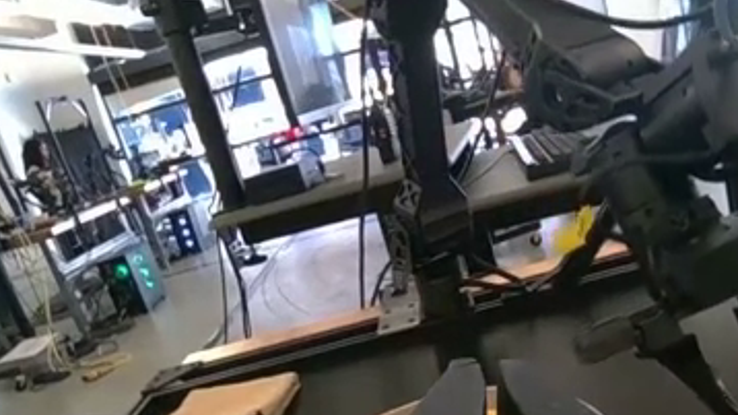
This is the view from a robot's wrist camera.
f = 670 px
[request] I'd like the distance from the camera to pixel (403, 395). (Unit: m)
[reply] roughly 0.629 m
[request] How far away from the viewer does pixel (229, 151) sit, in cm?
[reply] roughly 128.3 cm
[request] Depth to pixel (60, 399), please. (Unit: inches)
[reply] roughly 145.5 in
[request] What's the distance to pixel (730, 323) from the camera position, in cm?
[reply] roughly 55.9 cm
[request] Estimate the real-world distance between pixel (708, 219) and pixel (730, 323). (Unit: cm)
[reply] roughly 21.1 cm
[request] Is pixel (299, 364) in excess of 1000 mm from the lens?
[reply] nope
